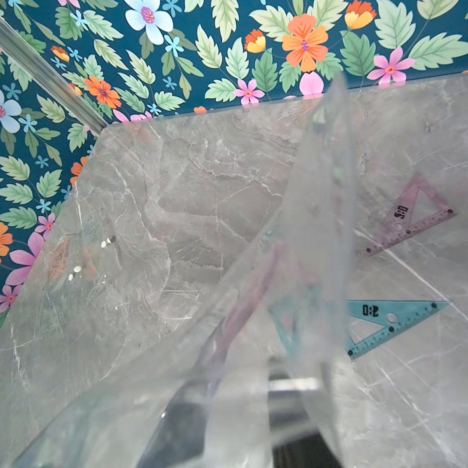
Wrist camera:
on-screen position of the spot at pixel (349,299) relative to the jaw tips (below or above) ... above
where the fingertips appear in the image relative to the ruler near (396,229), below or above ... below
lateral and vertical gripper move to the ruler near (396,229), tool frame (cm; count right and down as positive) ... 20.0, 5.7
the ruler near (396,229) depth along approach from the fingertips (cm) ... 22.4
